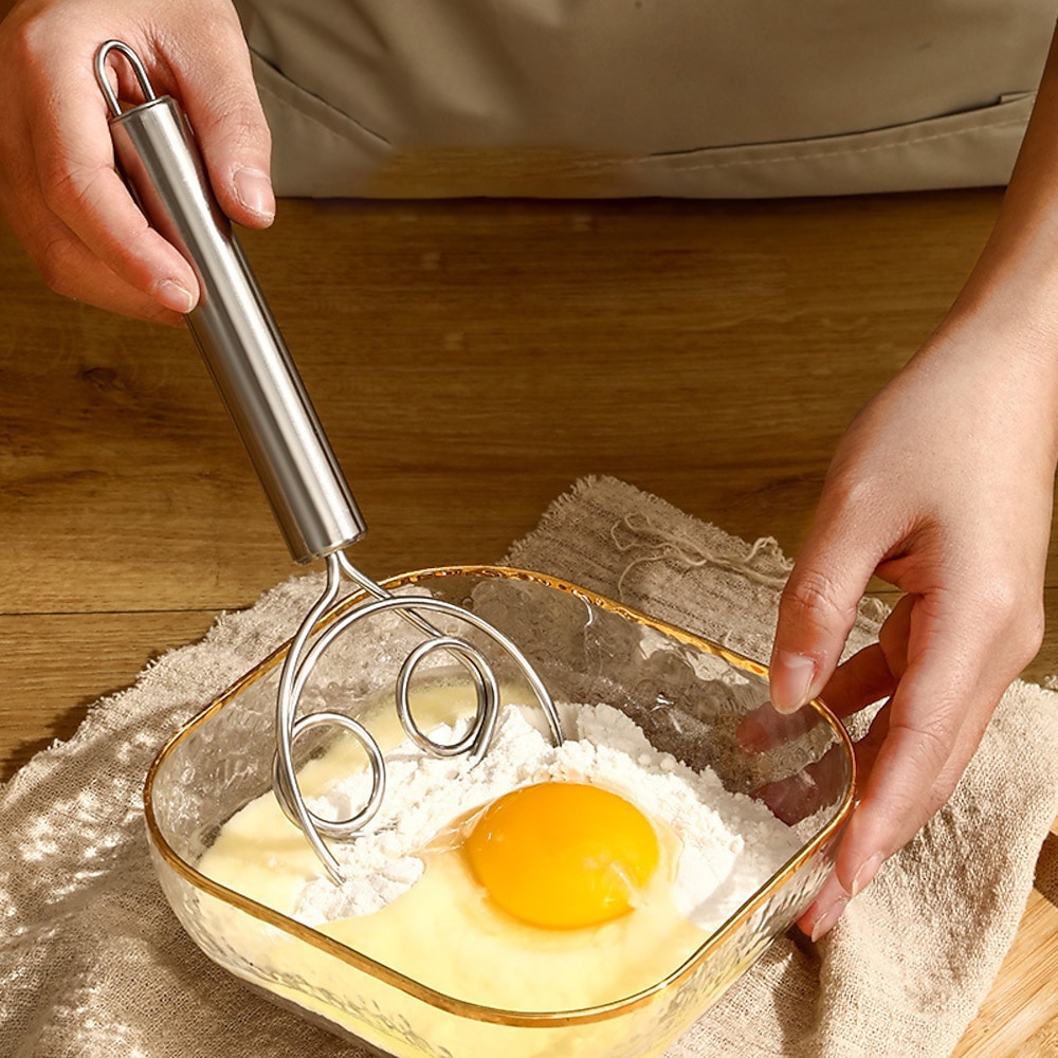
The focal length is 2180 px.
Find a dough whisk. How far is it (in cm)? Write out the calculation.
Location: (286, 459)
Opposite edges: (114, 40), (381, 802)
Apparent size = sqrt((381 - 114)^2 + (802 - 40)^2) = 807 px
Real size: about 20.5 cm
Distance = focal length * real size / apparent size = 2180 * 20.5 / 807 = 55.4 cm
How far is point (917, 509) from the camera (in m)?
0.57
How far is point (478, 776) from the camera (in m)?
0.59
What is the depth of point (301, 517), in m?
0.55
